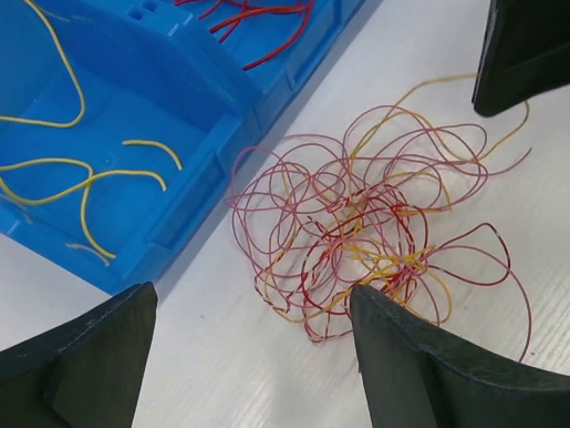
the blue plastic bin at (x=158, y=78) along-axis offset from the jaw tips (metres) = 0.203
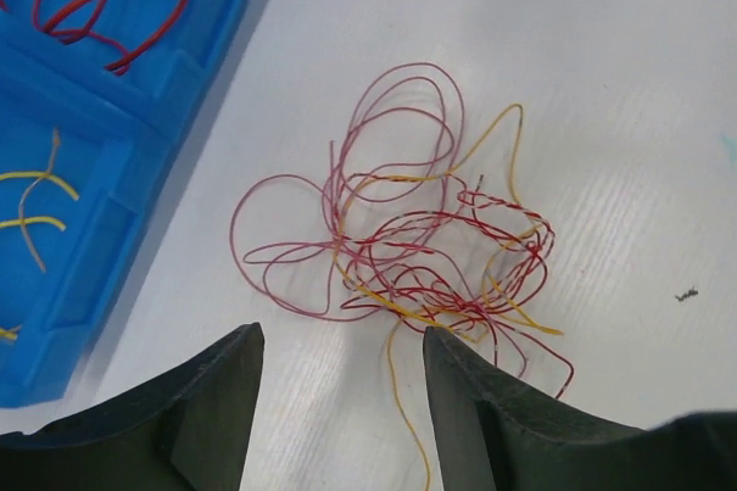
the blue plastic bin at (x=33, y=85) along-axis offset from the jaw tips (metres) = 0.106
